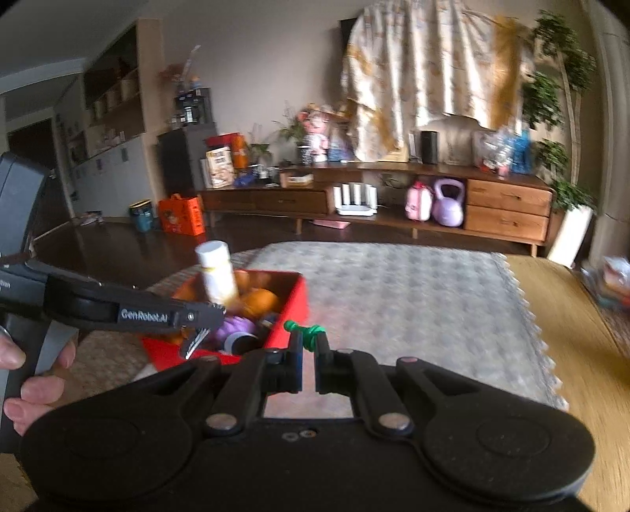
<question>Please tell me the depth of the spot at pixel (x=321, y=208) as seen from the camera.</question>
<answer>The depth is 182.8 cm.</answer>
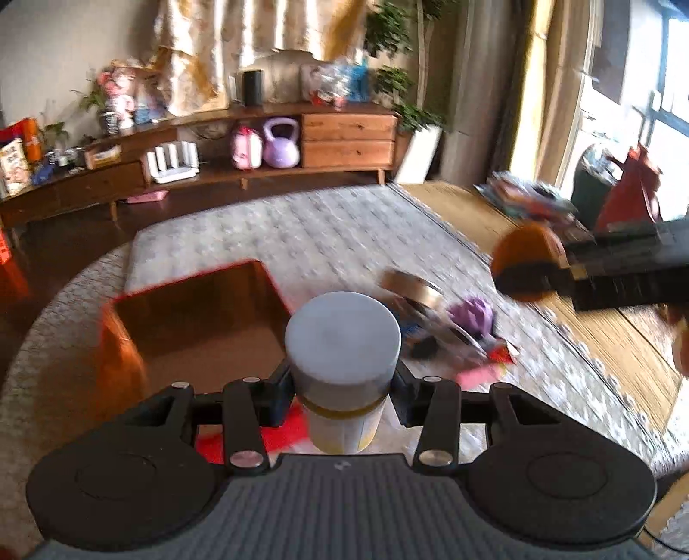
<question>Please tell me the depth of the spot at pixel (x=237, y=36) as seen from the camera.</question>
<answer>The depth is 119.3 cm.</answer>
